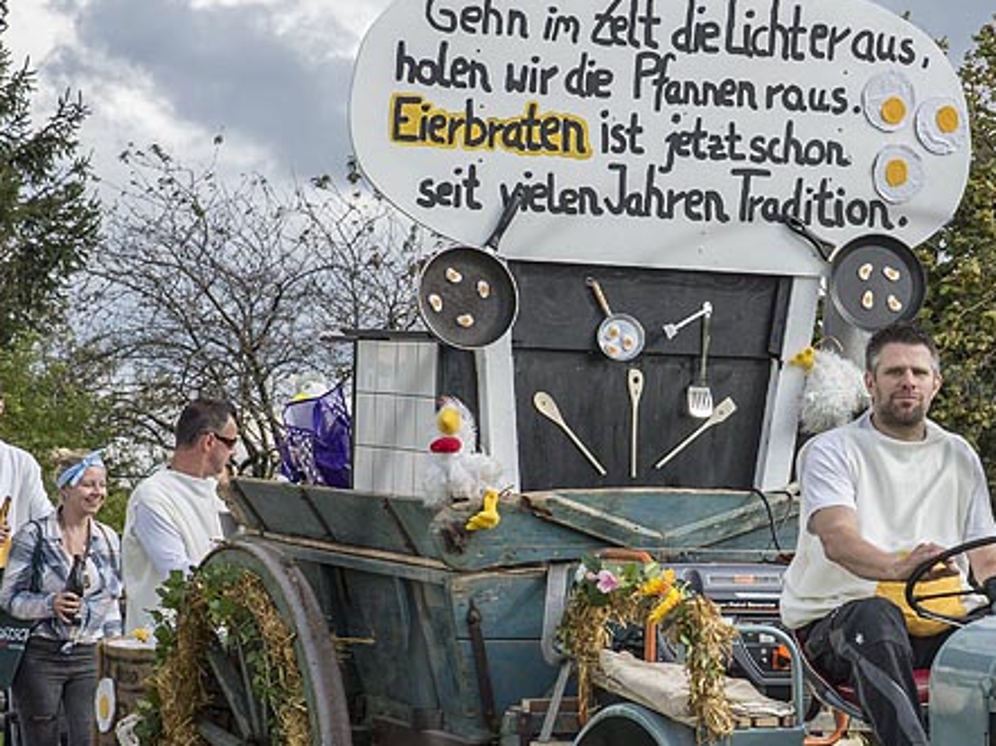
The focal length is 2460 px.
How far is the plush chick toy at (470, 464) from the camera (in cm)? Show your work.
Edge pixels: (435, 416), (498, 523)
True size ≈ 36.3 cm
Apparent size = sqrt((498 - 435)^2 + (523 - 416)^2) = 124 px
Distance from the camera = focal length * true size / apparent size = 2460 * 36.3 / 124 = 720.1 cm
